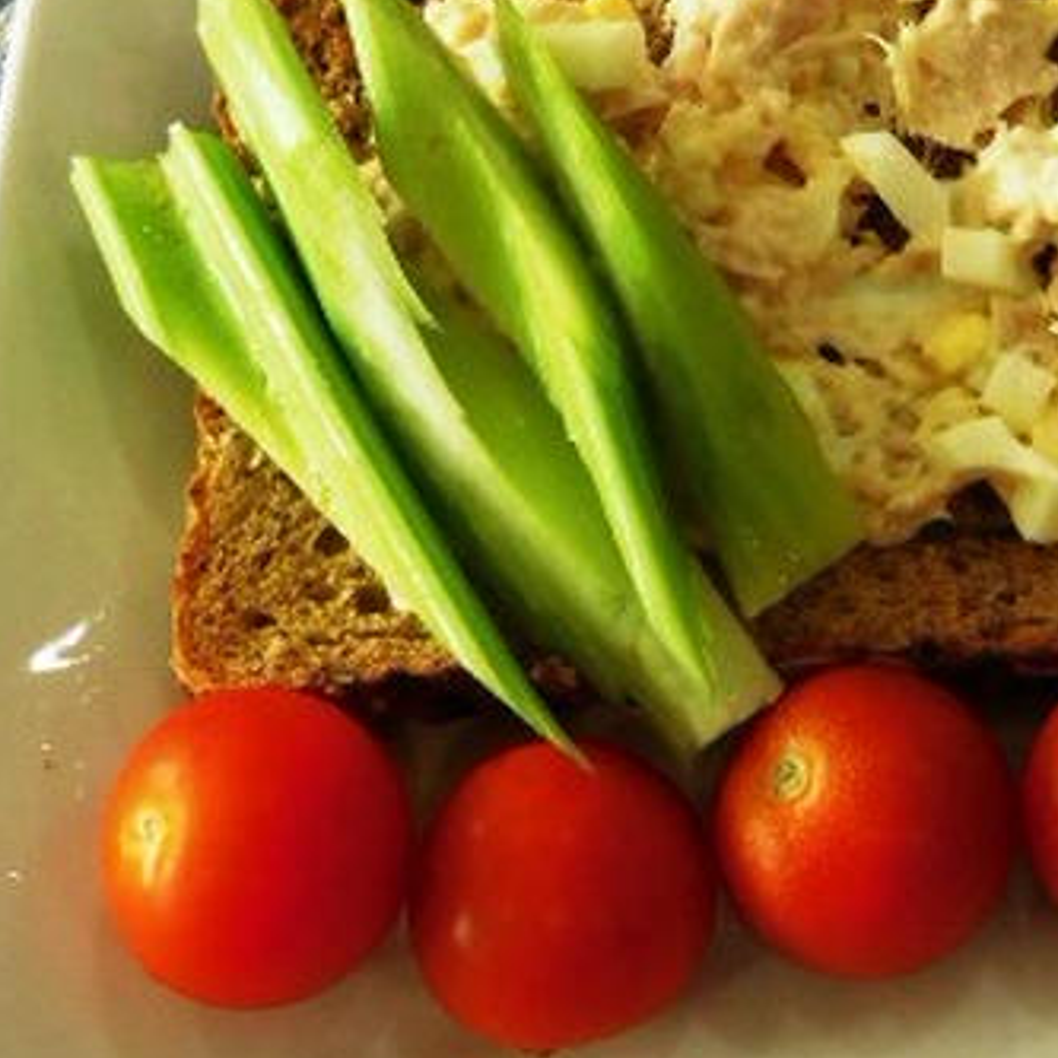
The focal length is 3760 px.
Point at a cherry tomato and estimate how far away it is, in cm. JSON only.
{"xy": [255, 846], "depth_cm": 32.4}
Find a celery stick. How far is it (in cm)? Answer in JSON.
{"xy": [522, 278], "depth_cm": 34.8}
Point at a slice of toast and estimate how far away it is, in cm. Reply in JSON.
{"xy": [964, 570], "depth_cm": 35.4}
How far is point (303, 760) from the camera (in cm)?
33.1
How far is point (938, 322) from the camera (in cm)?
35.6
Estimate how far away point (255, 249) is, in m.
0.35
